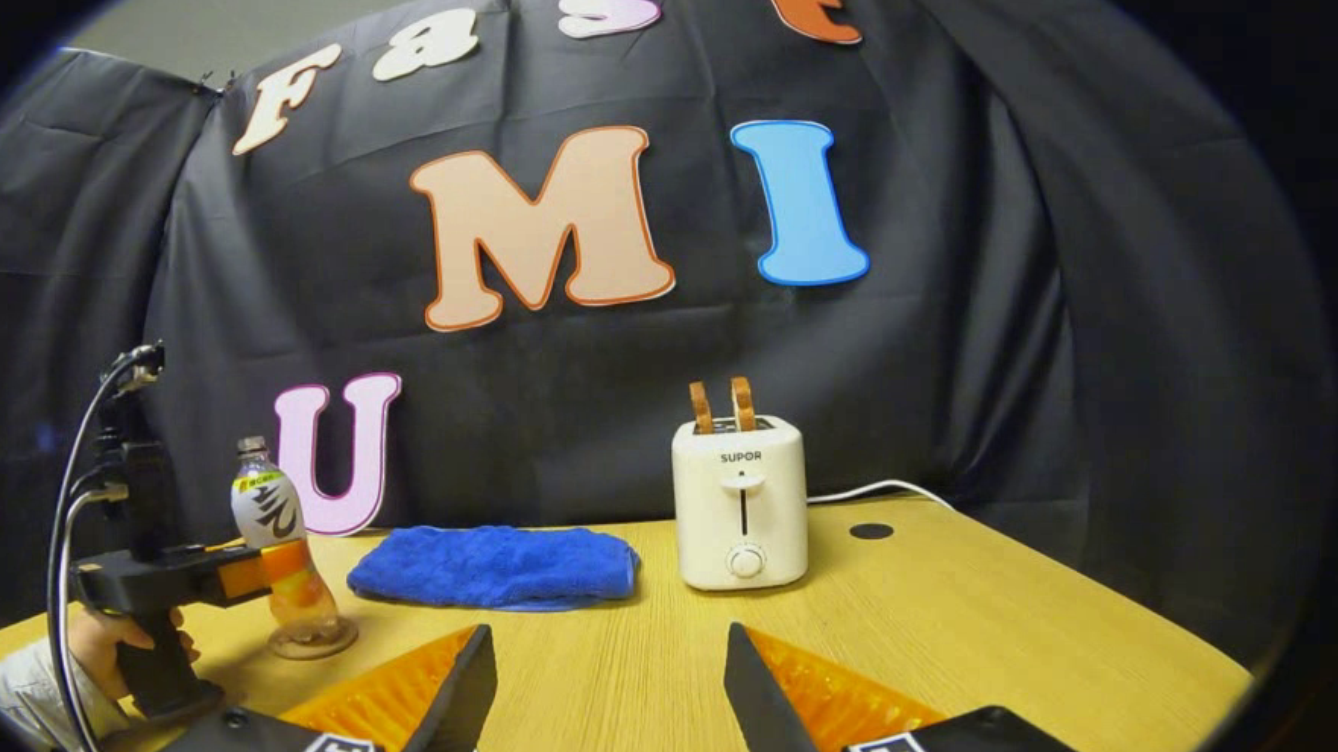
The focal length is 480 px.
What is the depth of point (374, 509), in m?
0.76
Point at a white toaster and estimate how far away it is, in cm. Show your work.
Position in the image: (741, 524)
Edge pixels: (674, 507), (803, 498)
Span in the image = √((803 − 674)² + (507 − 498)²) = 129 px
Actual span ≈ 12.3 cm
Depth = focal length × actual span ÷ span in the image = 480 × 12.3 ÷ 129 = 45.8 cm
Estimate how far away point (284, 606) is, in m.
0.33
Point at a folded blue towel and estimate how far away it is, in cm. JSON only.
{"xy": [495, 568], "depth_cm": 50.9}
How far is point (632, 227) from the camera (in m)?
0.66
